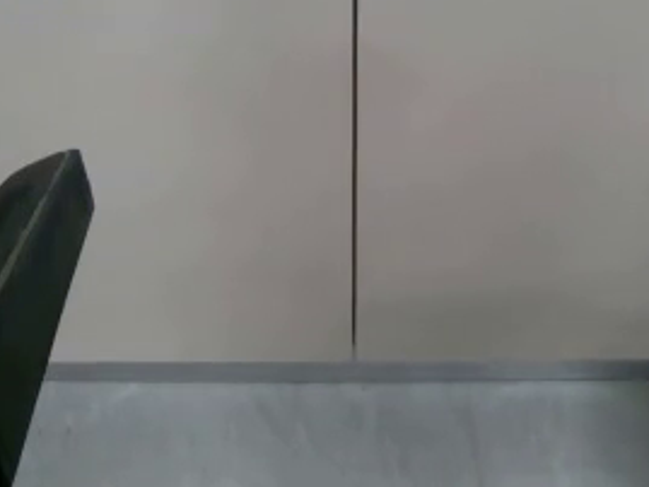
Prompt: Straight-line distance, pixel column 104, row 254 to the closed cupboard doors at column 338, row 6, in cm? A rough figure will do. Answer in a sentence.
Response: The Euclidean distance from pixel column 104, row 254 to the closed cupboard doors at column 338, row 6 measures 27cm.

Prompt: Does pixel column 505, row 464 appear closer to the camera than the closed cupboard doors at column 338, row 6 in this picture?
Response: no

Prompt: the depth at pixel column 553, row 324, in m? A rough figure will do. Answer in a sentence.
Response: The range from the camera to pixel column 553, row 324 is 0.66m.

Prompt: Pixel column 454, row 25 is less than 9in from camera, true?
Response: no

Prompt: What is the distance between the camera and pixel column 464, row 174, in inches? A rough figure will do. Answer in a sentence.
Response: From the lens, pixel column 464, row 174 is about 21in away.

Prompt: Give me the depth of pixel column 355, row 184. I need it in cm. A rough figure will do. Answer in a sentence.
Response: Seen from the camera, pixel column 355, row 184 lies at a depth of 55cm.

